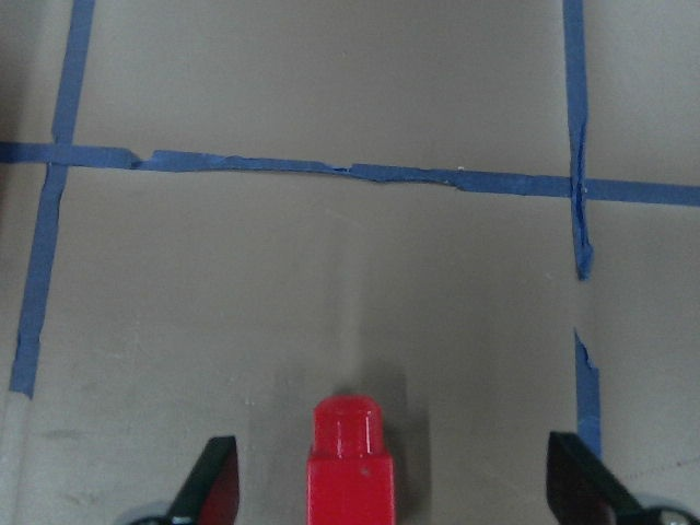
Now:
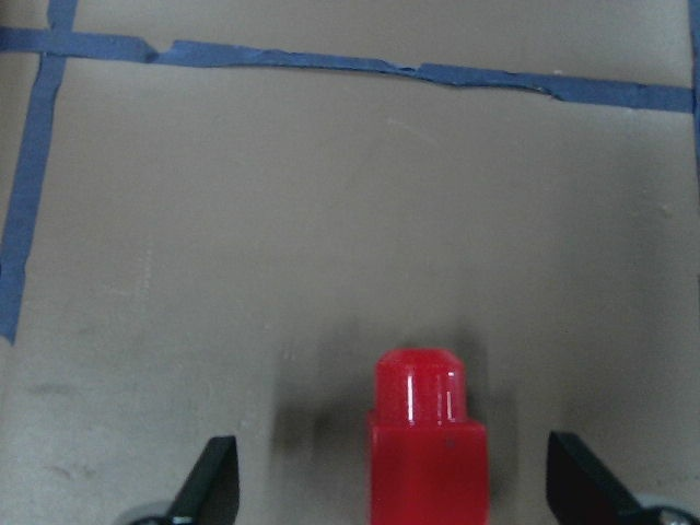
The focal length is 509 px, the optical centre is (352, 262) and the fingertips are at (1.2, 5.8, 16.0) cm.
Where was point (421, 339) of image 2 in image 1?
[353, 385]
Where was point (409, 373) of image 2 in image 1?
[338, 417]
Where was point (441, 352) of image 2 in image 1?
[363, 400]
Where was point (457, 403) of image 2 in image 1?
[375, 439]
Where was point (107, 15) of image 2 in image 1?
[100, 131]
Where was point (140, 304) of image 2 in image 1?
[131, 364]
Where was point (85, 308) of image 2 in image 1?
[88, 369]
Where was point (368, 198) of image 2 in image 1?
[310, 275]
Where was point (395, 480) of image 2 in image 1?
[327, 500]
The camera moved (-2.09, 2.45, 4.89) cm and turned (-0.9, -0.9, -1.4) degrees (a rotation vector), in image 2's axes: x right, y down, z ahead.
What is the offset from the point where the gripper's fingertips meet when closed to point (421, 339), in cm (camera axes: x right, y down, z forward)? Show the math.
In image 1: (353, 385)
Lens distortion: small
With the camera's turn undone = (353, 385) rotated by (0.9, 0.9, 1.4) degrees = (358, 377)
Parallax in x = 358 - 421 = -63 px
Pixels from centre = 358 - 352 = 6 px
Depth = (focal length * move right - pixels from centre * move ahead) / parallax = (509 * (-2.09) - 6 * 4.89) / (-63) = (-1063.81 - 29.34) / (-63) = -1093.15 / (-63) = 17.4 cm
Right of the camera = (x - centre x) * depth / focal length = (421 - 352) * 17.4 / 509 = 2.4 cm
Down from the camera = (y - centre y) * depth / focal length = (339 - 262) * 17.4 / 509 = 2.6 cm
Offset = (right, down, depth) - fingertips = (2.4, 2.6, 17.4) - (1.2, 5.8, 16.0) = (1.2, -3.2, 1.4) cm
Is that point where the fingertips would close? no
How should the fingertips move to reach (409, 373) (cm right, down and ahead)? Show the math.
In image 1: (338, 417)
Lens distortion: small
With the camera's turn undone = (338, 417) rotated by (0.9, 0.9, 1.4) degrees = (342, 408)
Parallax in x = 342 - 409 = -67 px
Pixels from centre = 342 - 352 = -10 px
Depth = (focal length * move right - pixels from centre * move ahead) / parallax = (509 * (-2.09) - (-10) * 4.89) / (-67) = (-1063.81 - (-48.9)) / (-67) = -1014.91 / (-67) = 15.1 cm
Right of the camera = (x - centre x) * depth / focal length = (409 - 352) * 15.1 / 509 = 1.7 cm
Down from the camera = (y - centre y) * depth / focal length = (373 - 262) * 15.1 / 509 = 3.3 cm
Offset = (right, down, depth) - fingertips = (1.7, 3.3, 15.1) - (1.2, 5.8, 16.0) = (0.5, -2.5, -0.9) cm
Is that point where the fingertips would close? no
